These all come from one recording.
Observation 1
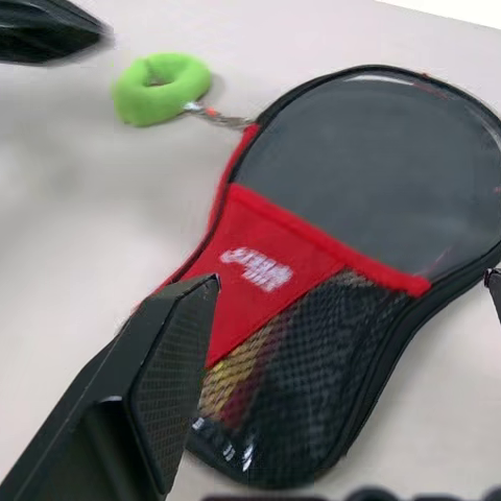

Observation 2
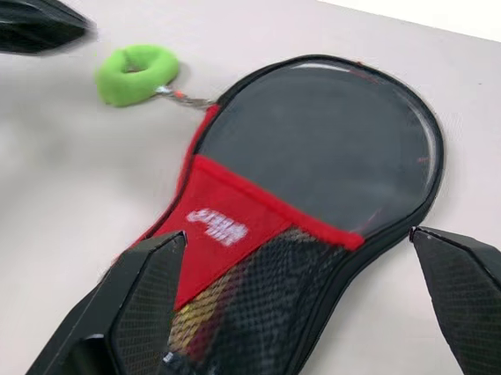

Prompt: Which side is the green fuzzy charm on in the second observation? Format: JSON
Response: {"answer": "left"}

